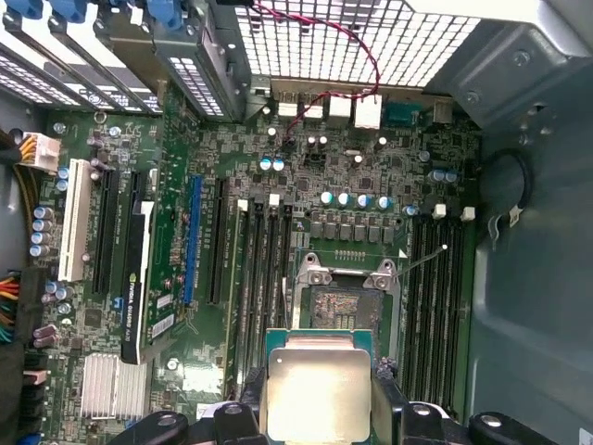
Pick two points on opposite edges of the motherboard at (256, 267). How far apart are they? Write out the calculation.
Real span ≈ 30.6 cm
Opposite edges: (46, 267), (472, 267)
Span in pixels = 472 - 46 = 426 px
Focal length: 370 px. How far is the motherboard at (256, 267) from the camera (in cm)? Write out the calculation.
Depth = focal length × real span / span in pixels = 370 × 30.6 / 426 = 26.6 cm
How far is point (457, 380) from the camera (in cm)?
26.0
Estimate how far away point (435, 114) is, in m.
0.246
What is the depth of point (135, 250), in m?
0.197
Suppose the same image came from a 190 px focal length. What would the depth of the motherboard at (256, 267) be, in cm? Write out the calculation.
Depth = focal length × real span / span in pixels = 190 × 30.6 / 426 = 13.6 cm
